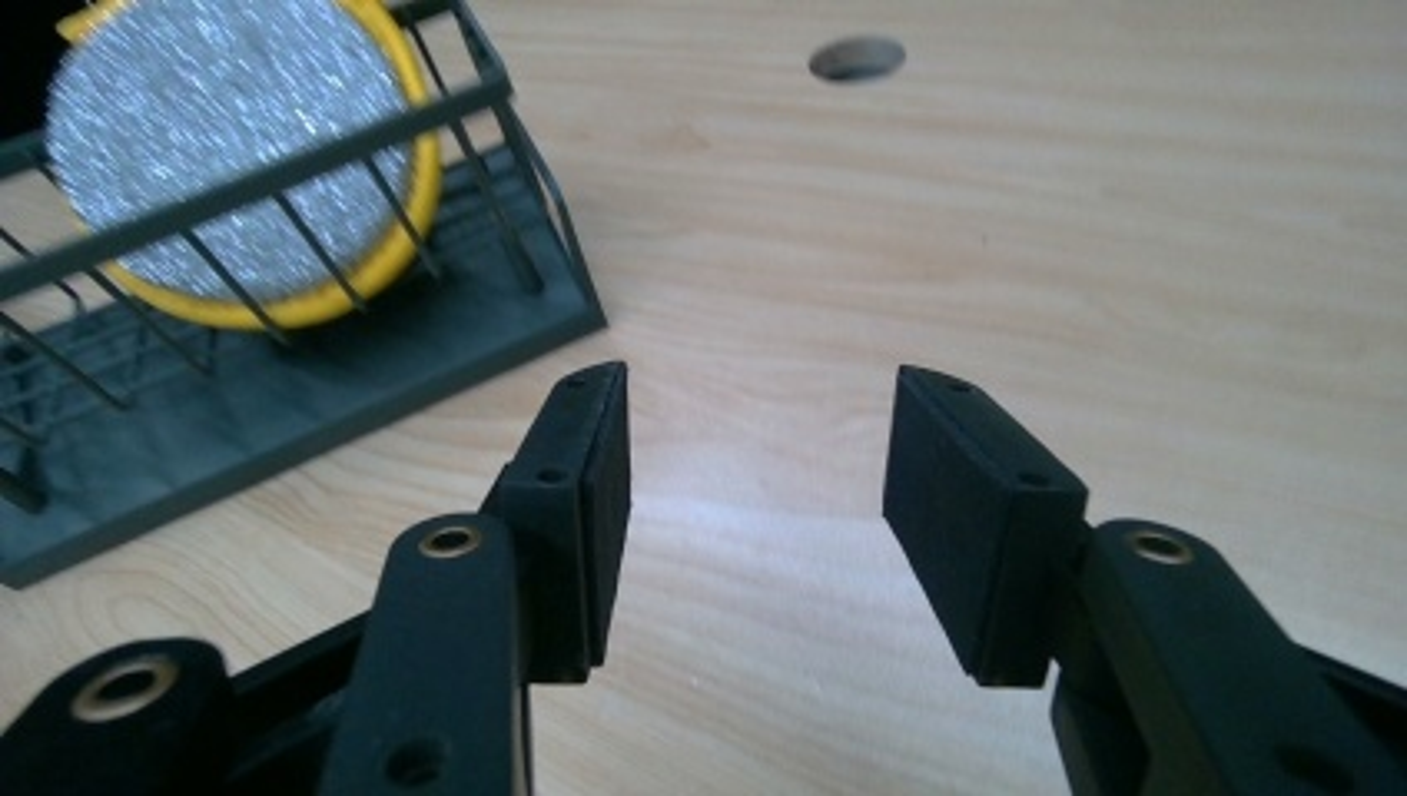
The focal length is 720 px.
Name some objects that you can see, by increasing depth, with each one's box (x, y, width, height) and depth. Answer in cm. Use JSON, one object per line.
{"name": "yellow silver round sponge", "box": [46, 0, 395, 328], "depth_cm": 23.1}
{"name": "gray dish rack", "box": [0, 0, 607, 587], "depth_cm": 28.4}

